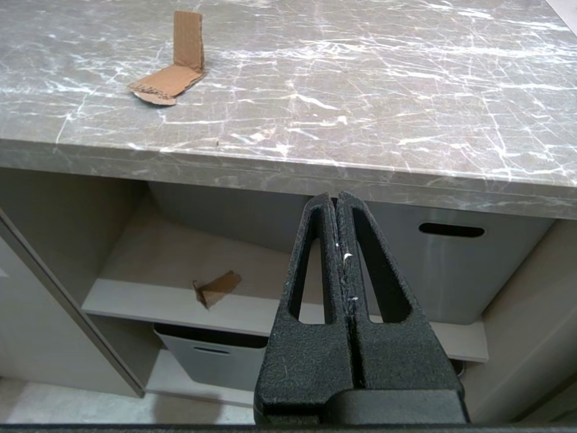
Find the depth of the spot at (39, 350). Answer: Somewhere near 0.843 m.
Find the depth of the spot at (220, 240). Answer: Somewhere near 0.804 m.
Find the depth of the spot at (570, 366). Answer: Somewhere near 0.523 m.
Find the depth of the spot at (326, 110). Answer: Somewhere near 0.370 m.
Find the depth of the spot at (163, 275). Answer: Somewhere near 0.750 m.
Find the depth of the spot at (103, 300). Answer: Somewhere near 0.715 m.
